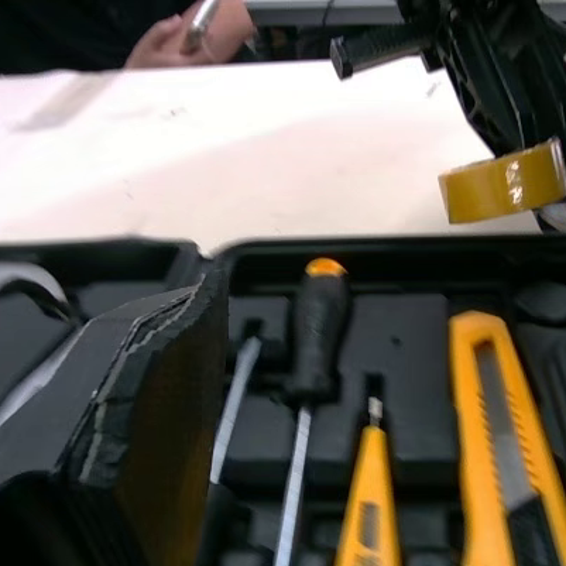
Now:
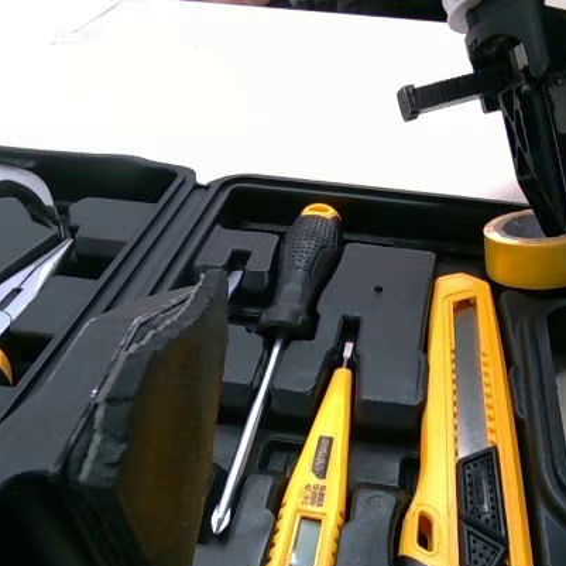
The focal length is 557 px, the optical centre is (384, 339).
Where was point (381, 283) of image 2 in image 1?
[397, 333]
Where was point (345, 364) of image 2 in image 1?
[375, 424]
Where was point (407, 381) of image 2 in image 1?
[439, 434]
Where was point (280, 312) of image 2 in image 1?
[302, 378]
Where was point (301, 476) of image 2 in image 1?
[349, 548]
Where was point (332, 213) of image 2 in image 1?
[336, 267]
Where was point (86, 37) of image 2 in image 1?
[62, 112]
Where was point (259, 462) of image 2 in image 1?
[303, 538]
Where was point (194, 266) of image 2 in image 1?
hidden
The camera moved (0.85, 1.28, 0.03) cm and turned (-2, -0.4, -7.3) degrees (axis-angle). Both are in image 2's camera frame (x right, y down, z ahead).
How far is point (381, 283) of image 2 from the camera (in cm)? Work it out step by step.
In image 1: (397, 333)
Lens distortion: small
With the camera's turn undone = (397, 333) rotated by (2, 0.4, 7.3) degrees = (403, 316)
Shift in y = 316 - 283 = 33 px
Pixels from centre = 316 - 339 = -23 px
Depth = (focal length × move down - pixels from centre × move ahead) / shift = (557 × 1.28 - (-23) × 0.03) / 33 = (712.96 - (-0.69)) / 33 = 713.65 / 33 = 21.6 cm
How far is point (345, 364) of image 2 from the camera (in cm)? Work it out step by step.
In image 1: (375, 424)
Lens distortion: small
With the camera's turn undone = (375, 424) rotated by (2, 0.4, 7.3) degrees = (369, 403)
Shift in y = 403 - 364 = 39 px
Pixels from centre = 403 - 339 = 64 px
Depth = (focal length × move down - pixels from centre × move ahead) / shift = (557 × 1.28 - 64 × 0.03) / 39 = (712.96 - 1.92) / 39 = 711.04 / 39 = 18.2 cm
